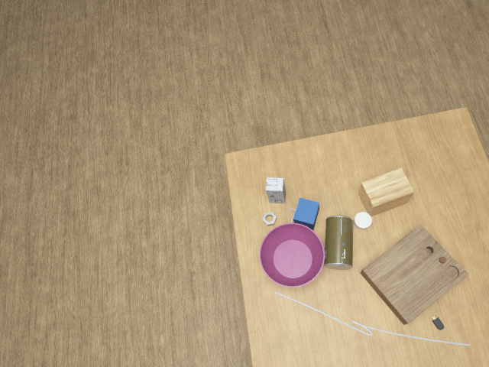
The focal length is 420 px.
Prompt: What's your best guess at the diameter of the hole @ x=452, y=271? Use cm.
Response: Approx. 2.8 centimeters.

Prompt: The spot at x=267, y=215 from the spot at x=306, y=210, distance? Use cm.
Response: Approx. 11.1 centimeters.

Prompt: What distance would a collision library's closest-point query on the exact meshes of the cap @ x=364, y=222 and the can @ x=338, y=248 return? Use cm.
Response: Approx. 0.8 centimeters.

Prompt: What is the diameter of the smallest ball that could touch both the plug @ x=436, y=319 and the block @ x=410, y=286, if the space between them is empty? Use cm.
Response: Approx. 2.3 centimeters.

